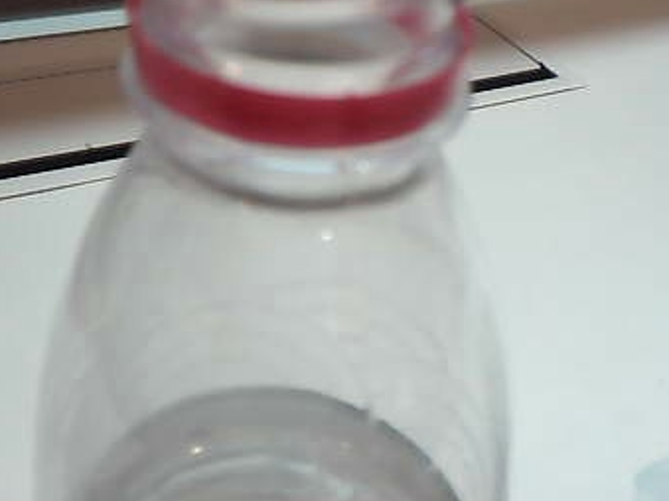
Looking at this photo, what's the depth of pixel (174, 494), in inches? Answer: 11.5 in
Looking at this photo, what's the depth of pixel (50, 133), in inches? Answer: 18.0 in
Looking at this photo, what's the depth of pixel (131, 28), in inches? Answer: 21.2 in
Looking at this photo, what's the depth of the bottle at pixel (275, 346), in inches? Answer: 13.8 in
